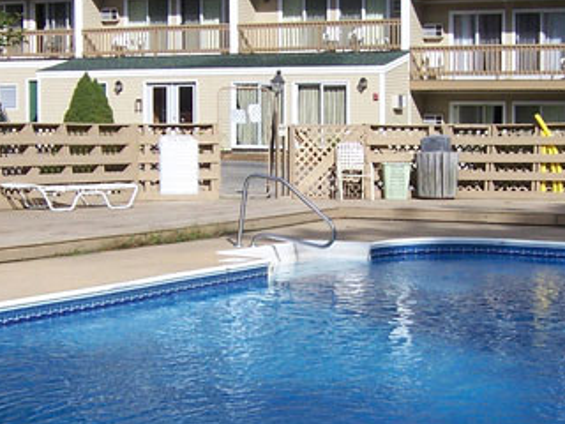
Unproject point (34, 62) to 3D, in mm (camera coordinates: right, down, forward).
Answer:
(-7770, -4663, 40639)

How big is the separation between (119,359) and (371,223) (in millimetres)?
10489

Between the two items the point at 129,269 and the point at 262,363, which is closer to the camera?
the point at 262,363

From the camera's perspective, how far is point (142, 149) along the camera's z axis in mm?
23199

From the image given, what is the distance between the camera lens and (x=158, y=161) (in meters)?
23.3

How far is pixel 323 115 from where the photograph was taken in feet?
117

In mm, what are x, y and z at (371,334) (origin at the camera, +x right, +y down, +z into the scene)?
(817, 1126, 11803)

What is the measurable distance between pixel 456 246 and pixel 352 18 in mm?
21215

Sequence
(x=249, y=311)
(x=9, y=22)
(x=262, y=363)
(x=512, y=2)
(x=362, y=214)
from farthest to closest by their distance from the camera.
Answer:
(x=512, y=2) > (x=9, y=22) > (x=362, y=214) > (x=249, y=311) > (x=262, y=363)

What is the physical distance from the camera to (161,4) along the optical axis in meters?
40.7

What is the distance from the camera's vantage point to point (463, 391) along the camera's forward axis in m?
9.69

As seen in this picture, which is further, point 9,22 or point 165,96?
point 165,96

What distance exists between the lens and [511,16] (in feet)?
121

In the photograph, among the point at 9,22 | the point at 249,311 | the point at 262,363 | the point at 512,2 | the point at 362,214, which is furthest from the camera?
the point at 512,2

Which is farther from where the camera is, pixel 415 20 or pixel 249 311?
pixel 415 20

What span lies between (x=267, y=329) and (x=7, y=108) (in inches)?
1192

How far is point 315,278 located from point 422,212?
5.92 meters

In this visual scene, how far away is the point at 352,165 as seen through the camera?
23.9 m

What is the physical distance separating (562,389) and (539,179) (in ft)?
47.6

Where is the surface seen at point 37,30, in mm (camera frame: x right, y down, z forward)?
(-7701, -5688, 40904)

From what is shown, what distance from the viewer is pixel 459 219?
67.7 feet

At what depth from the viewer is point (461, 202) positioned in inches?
886

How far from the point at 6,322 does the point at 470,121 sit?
89.8ft
